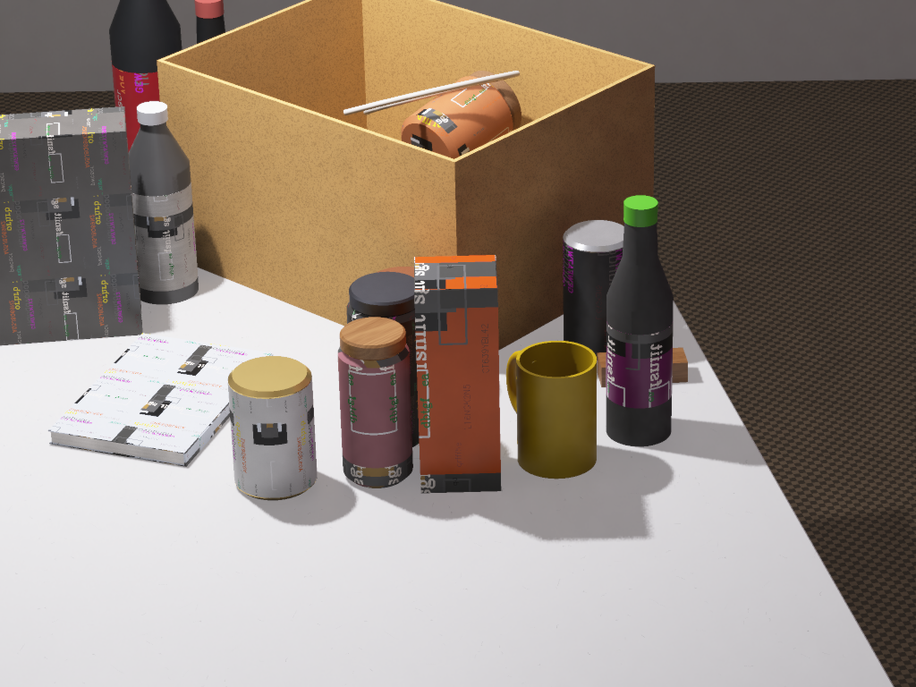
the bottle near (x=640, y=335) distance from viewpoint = 2.51 metres
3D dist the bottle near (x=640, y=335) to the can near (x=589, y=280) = 0.17 metres
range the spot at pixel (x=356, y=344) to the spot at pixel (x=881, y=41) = 3.24 metres
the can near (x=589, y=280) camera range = 2.67 metres
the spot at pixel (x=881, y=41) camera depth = 5.49 metres
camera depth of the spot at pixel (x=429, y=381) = 2.44 metres
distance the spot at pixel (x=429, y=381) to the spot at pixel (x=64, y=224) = 0.47 metres
